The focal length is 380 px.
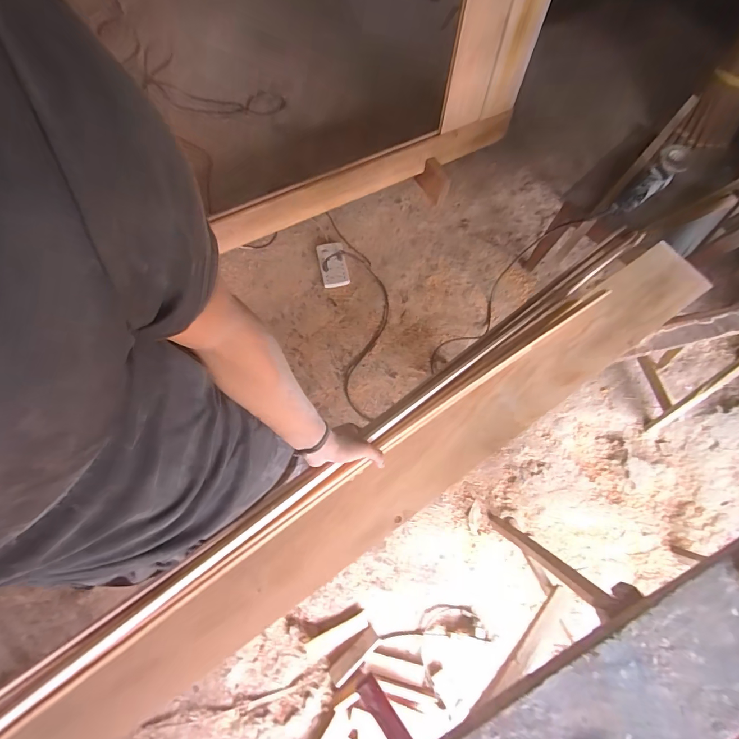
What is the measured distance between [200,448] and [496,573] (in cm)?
124.3

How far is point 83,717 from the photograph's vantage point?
588mm

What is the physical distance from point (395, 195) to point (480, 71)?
0.555 metres

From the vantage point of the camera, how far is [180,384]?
0.359m

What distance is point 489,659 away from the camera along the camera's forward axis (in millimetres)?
1186

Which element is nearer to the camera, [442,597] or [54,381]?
[54,381]

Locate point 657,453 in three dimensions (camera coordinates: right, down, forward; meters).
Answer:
(1.066, 0.311, 1.424)

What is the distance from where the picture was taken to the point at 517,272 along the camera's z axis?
5.472 feet

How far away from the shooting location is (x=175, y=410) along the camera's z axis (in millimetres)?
358

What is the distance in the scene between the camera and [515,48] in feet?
4.663

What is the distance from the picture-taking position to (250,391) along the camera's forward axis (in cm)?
46.5

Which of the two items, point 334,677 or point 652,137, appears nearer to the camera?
point 334,677

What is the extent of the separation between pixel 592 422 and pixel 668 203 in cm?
80.2

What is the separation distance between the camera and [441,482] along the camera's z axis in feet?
2.315

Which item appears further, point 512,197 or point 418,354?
point 512,197

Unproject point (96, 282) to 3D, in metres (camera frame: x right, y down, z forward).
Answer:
(-0.095, -0.031, 0.134)

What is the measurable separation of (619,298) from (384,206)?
118.0 cm

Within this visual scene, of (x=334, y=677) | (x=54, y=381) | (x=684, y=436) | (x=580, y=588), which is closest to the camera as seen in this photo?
(x=54, y=381)

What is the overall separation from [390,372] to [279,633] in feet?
3.122

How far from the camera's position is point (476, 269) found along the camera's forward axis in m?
1.681

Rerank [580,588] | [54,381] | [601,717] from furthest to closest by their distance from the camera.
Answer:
[580,588], [601,717], [54,381]

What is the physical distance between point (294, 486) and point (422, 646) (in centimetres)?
97.7

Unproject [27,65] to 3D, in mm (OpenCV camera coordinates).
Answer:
(-89, -79, 100)
